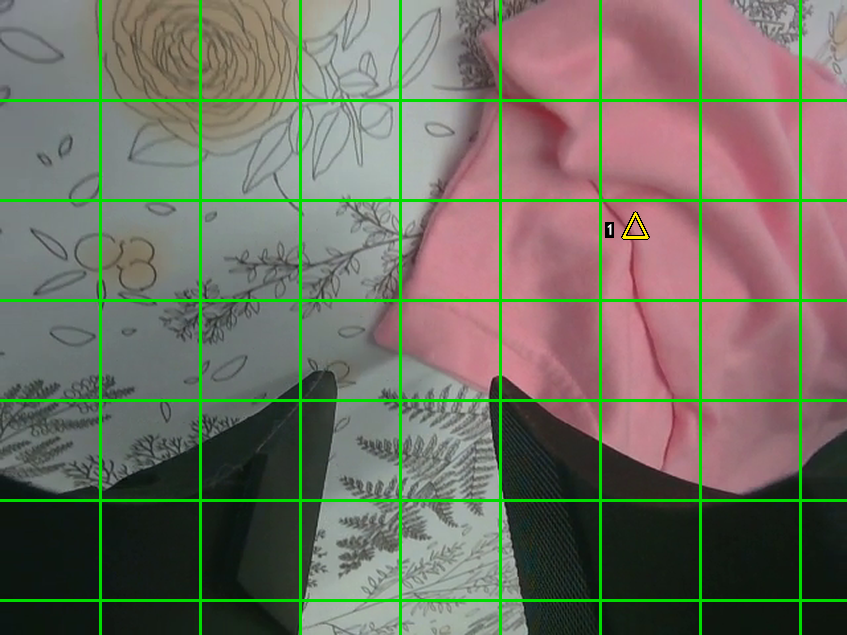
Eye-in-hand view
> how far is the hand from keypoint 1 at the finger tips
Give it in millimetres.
Approx. 86 mm
